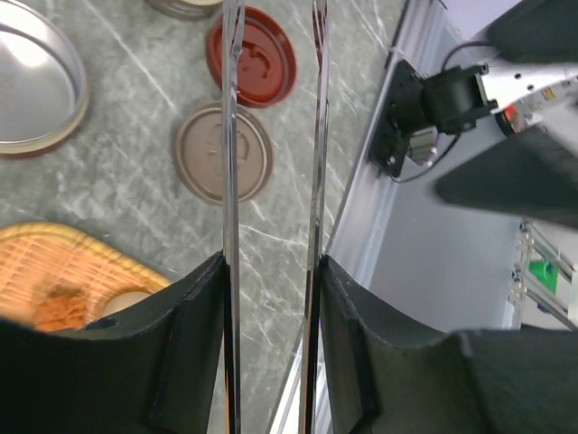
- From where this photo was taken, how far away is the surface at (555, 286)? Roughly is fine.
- About 90 centimetres
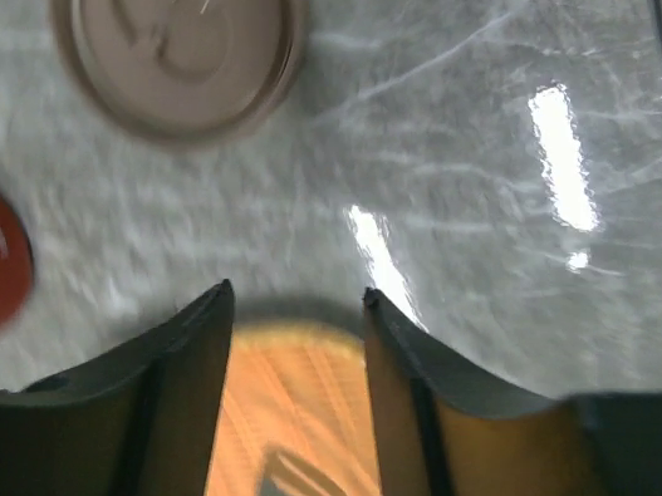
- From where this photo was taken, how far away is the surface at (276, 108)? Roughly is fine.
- About 23 centimetres
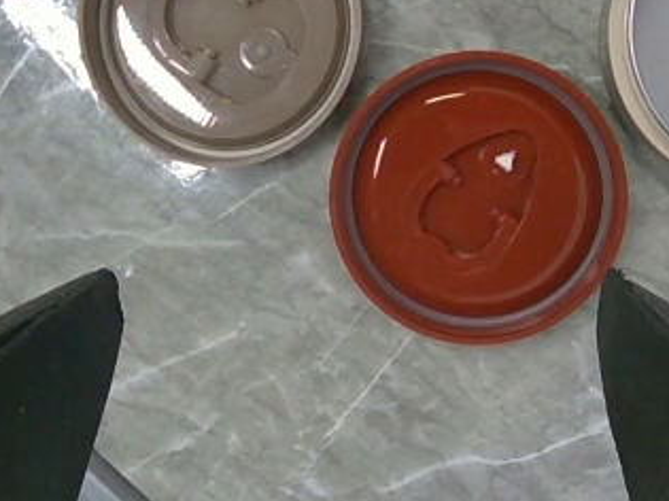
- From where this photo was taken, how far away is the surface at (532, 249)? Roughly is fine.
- About 34 centimetres
